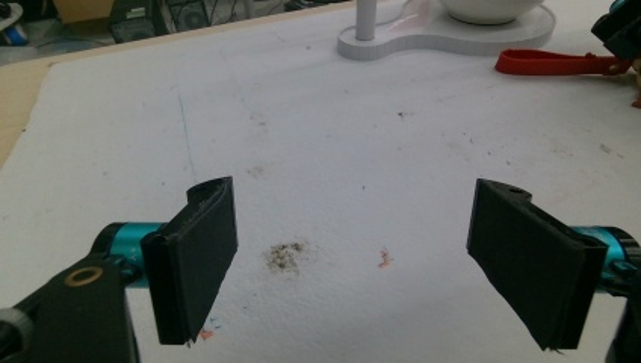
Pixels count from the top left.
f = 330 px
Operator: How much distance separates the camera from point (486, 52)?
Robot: 13.0 in
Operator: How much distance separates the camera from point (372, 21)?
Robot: 13.2 in
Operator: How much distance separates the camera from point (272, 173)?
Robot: 9.1 in
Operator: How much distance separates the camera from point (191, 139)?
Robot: 10.3 in
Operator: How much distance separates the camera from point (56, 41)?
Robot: 73.0 in
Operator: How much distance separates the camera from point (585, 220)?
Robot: 7.5 in
